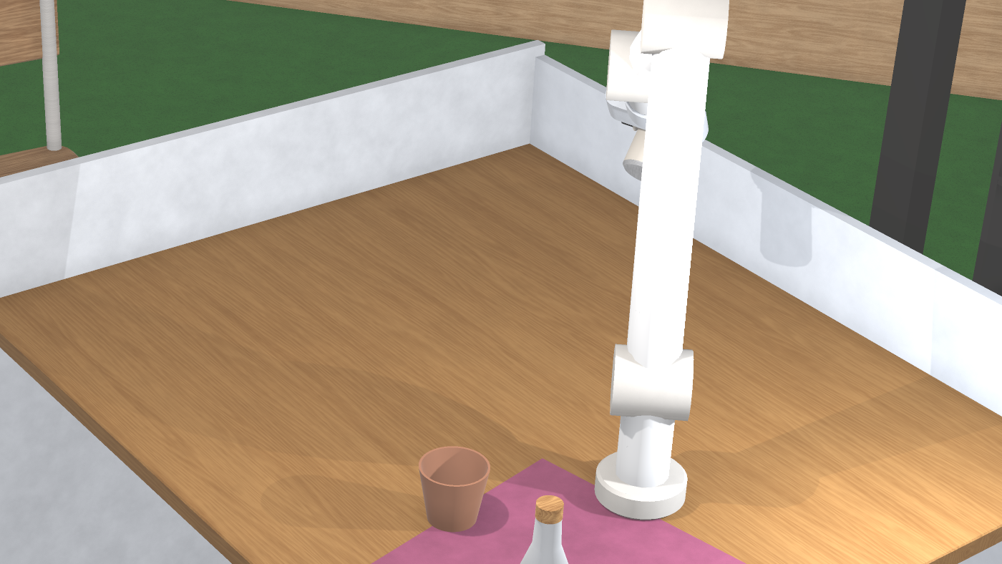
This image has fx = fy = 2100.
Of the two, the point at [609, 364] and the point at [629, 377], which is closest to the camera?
point at [629, 377]

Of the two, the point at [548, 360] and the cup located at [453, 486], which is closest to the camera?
cup located at [453, 486]

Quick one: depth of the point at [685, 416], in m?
2.57

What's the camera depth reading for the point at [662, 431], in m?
2.59

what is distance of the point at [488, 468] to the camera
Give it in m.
2.57

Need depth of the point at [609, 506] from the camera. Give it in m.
2.63

